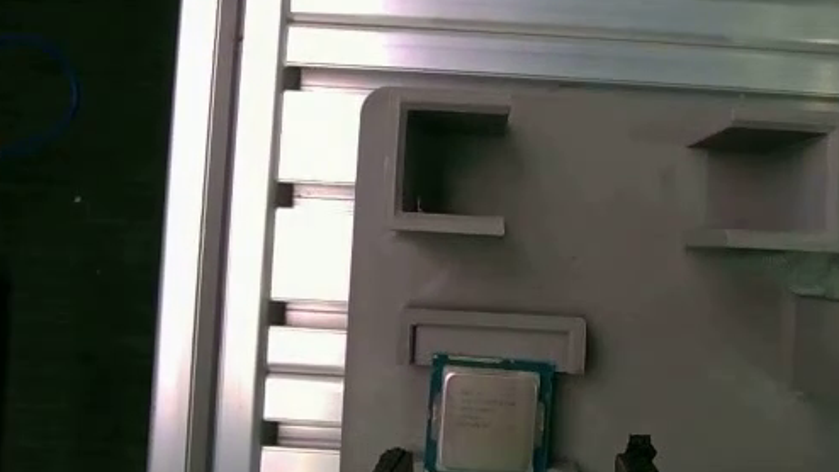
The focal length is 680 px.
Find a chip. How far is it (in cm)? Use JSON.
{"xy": [489, 404], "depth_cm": 20.5}
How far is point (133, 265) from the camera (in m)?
1.078
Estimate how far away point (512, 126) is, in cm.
22.5
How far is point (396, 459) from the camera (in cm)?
14.7
